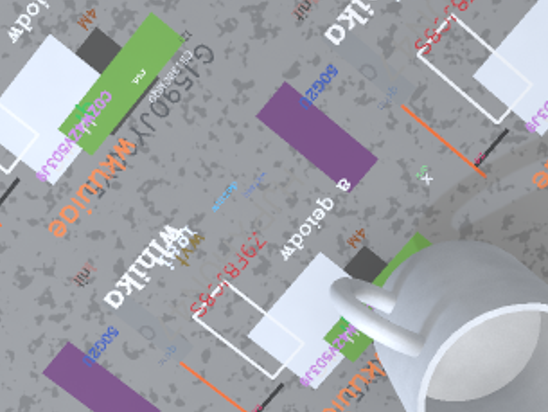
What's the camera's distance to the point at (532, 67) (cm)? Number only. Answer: 49.0
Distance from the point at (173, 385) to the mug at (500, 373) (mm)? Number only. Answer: 166
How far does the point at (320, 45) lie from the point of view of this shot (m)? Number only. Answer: 0.478
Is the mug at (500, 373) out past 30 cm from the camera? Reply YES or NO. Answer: YES
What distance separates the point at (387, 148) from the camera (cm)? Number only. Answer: 49.2
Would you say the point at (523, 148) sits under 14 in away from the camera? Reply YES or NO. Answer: NO
